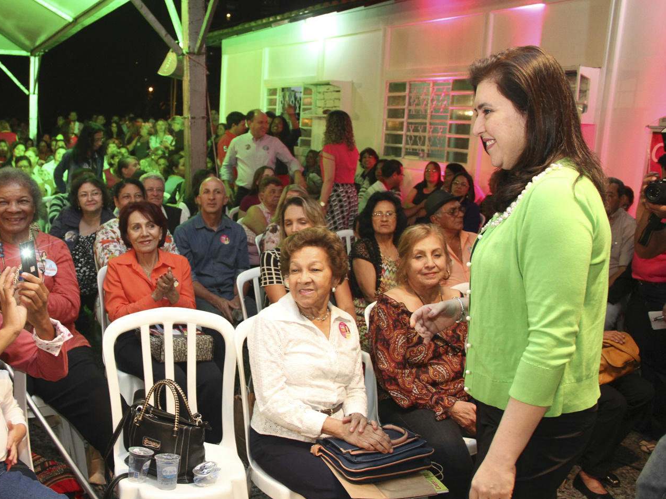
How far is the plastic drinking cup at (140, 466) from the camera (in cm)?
207.4
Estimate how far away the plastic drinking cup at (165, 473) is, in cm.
204.7
